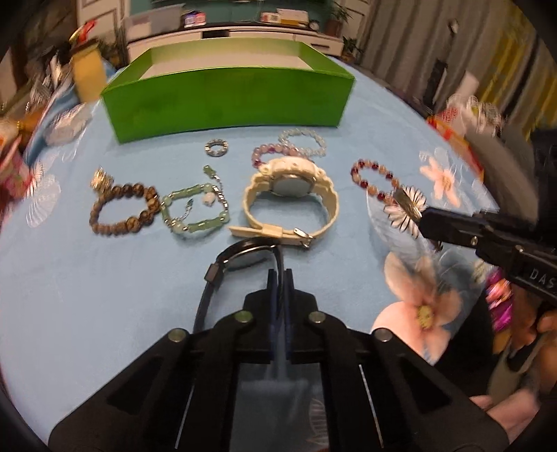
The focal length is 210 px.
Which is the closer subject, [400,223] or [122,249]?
[122,249]

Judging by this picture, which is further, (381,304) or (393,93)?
(393,93)

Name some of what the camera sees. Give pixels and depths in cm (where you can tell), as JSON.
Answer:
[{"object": "jade bracelet", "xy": [195, 209]}, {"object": "brown bead bracelet", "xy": [122, 209]}, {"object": "cream watch", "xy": [289, 198], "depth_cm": 17.5}, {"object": "dark blue watch", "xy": [240, 257], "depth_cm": 13.5}, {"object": "small ring", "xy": [217, 147]}, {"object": "open green box", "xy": [230, 101], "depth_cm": 18.9}]

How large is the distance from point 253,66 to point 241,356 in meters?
0.217

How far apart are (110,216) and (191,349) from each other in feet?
0.468

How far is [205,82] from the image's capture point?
164mm

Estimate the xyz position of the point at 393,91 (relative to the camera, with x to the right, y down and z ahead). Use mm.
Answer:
(1198, -1343, 1702)

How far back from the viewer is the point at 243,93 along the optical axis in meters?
0.185

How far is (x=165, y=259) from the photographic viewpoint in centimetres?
13.2

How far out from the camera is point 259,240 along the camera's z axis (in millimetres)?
131

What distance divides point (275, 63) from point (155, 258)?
0.379 metres

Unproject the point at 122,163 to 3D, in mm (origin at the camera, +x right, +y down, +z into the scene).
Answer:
(-161, -58, 172)

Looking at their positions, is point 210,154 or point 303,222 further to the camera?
point 210,154

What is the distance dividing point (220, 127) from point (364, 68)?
2.902 m

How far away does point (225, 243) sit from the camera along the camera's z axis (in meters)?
0.145

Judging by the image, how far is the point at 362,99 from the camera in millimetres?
328

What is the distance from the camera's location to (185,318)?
11.3 centimetres

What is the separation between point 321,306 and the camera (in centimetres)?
13.1
